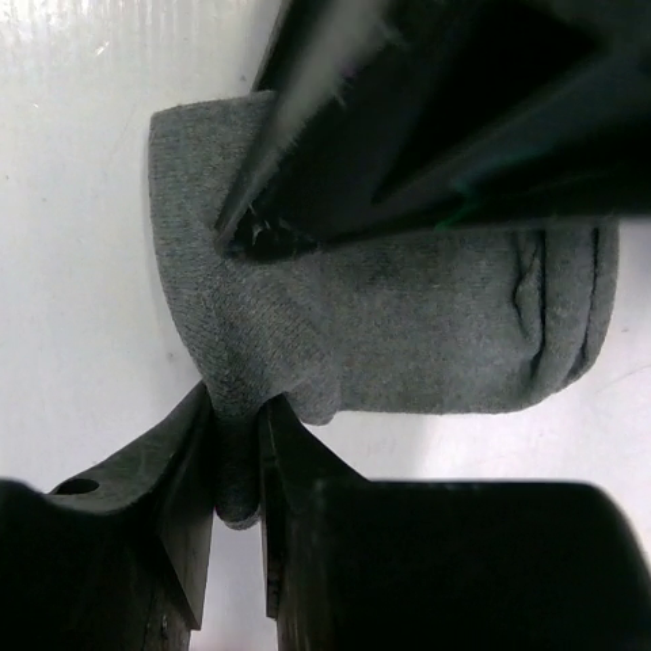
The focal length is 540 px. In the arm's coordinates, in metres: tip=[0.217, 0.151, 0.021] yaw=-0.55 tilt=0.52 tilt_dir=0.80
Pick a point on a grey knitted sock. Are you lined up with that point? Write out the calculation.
Grey knitted sock: pixel (453, 322)
Going straight down, the gripper lands at: (238, 388)
Offset right in the image ≈ 0.064 m
Offset up in the image ≈ 0.015 m
Image right, in the arm's axes = (cos(yaw), sin(yaw)) = (cos(-0.55), sin(-0.55)) = (0.853, -0.523)
Image up, in the arm's axes = (-sin(yaw), cos(yaw)) = (0.523, 0.853)
Move = offset right · image right + offset up · image up = 0.064 · (0.853, -0.523) + 0.015 · (0.523, 0.853) = (0.062, -0.021) m
New position = tip + move = (0.217, 0.151) + (0.062, -0.021) = (0.279, 0.130) m
Distance to move = √(0.062² + (-0.021)²) = 0.065 m
Lined up (within 0.02 m)? 0.065 ≥ 0.02, so no
